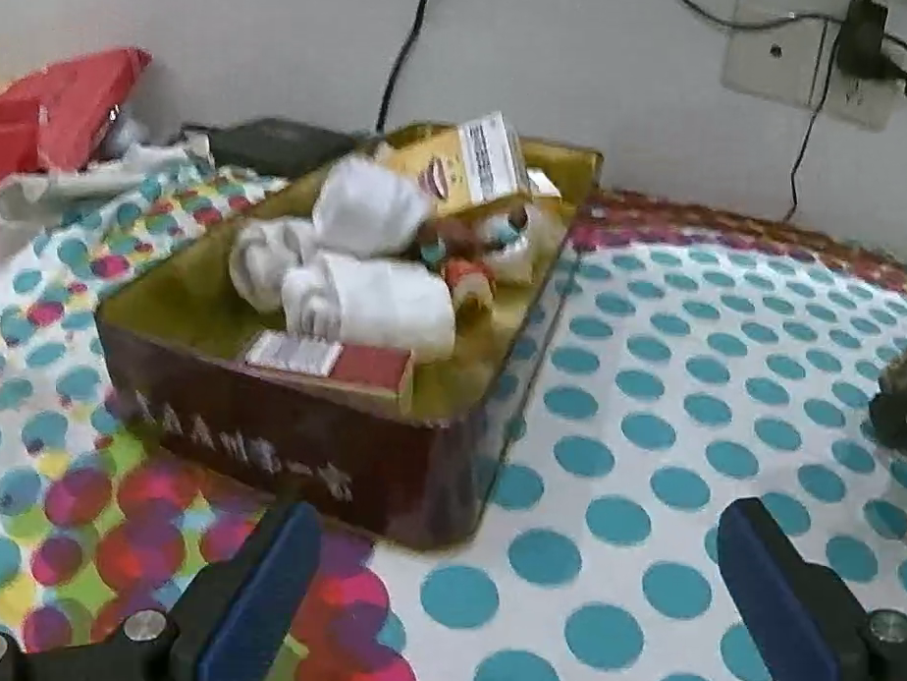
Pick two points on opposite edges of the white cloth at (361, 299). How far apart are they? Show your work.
Actual size ≈ 7.5 cm
Edge pixels: (282, 281), (454, 321)
Size in pixels = √((454 − 282)² + (321 − 281)²) = 177 px
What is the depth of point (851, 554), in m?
0.202
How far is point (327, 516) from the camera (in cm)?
19.3
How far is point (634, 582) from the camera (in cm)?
18.8
